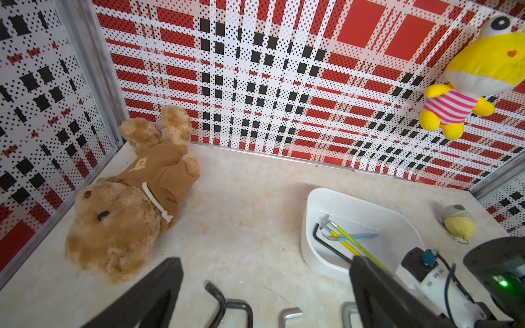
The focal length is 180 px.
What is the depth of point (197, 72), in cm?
44.0
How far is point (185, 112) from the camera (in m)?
0.410
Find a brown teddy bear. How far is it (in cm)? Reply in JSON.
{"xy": [128, 204], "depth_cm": 26.7}
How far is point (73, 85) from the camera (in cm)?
37.2
